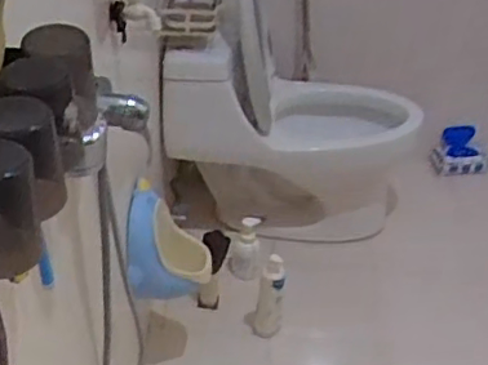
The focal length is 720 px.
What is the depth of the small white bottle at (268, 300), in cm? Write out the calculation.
Opposite edges: (279, 255), (263, 337)
Physical size ≈ 20.9 cm
Size in the image = √((279 - 263)² + (337 - 255)²) = 84 px
Depth = focal length × physical size / size in the image = 720 × 20.9 / 84 = 179.1 cm
